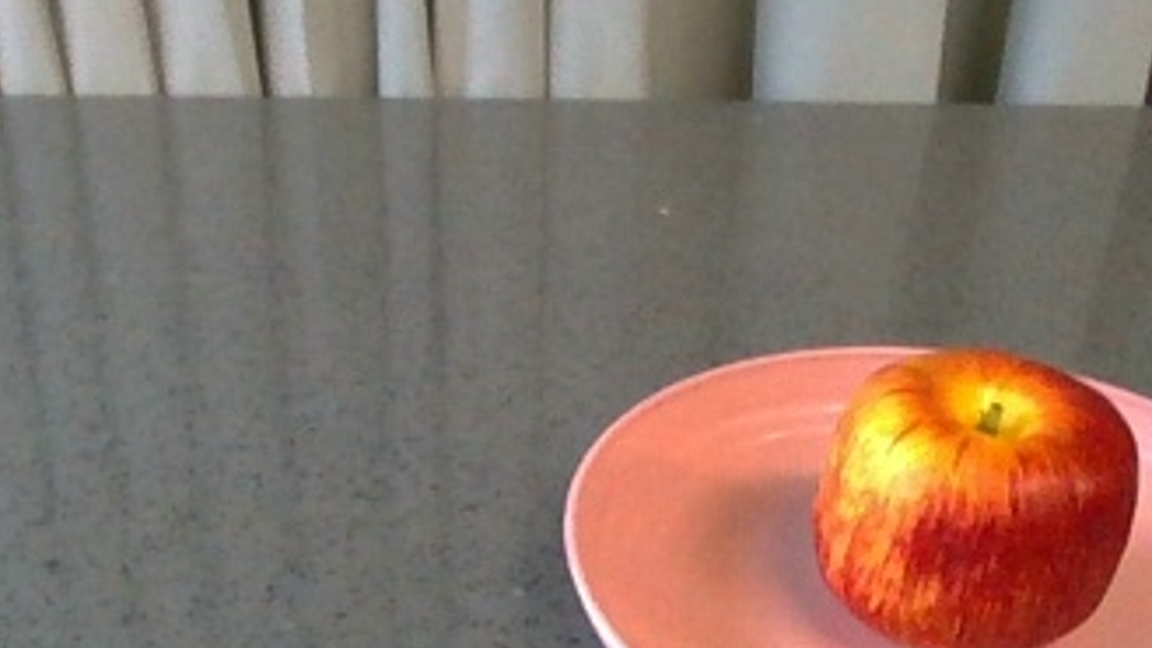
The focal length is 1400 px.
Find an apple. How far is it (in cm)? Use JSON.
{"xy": [975, 509], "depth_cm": 29.4}
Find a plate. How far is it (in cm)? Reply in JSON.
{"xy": [695, 593], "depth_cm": 35.0}
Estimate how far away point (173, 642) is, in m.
0.344
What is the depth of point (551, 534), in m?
0.384
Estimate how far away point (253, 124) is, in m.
0.706
